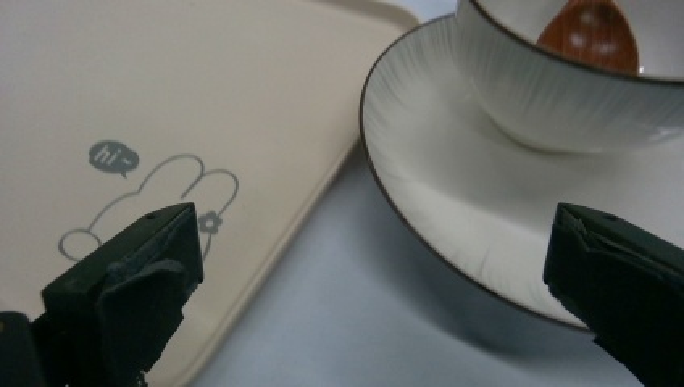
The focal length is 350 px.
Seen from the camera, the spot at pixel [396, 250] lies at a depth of 6.2 inches.
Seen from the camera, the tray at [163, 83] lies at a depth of 8.6 inches.
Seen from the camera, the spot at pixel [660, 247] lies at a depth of 2.6 inches.
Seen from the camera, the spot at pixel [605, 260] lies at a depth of 2.8 inches.
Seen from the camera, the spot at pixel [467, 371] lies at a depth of 5.2 inches.
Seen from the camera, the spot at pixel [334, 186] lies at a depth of 6.9 inches.
